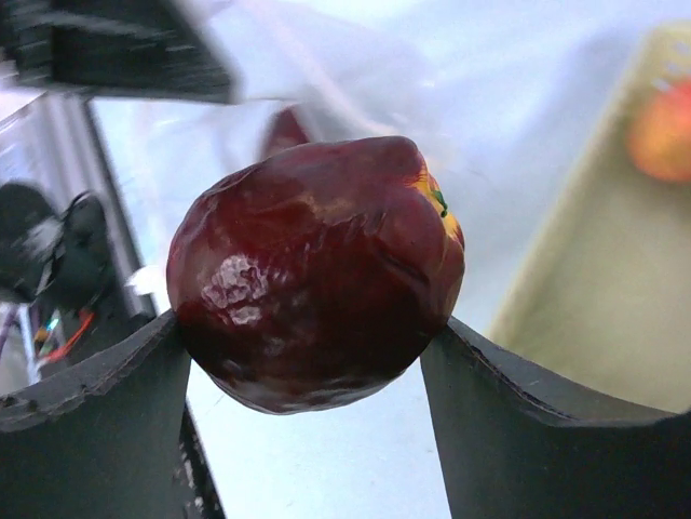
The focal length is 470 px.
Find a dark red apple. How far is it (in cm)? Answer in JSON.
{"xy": [314, 271], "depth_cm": 10.2}
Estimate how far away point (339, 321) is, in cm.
10.5
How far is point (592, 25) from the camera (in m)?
0.412
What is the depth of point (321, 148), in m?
0.121
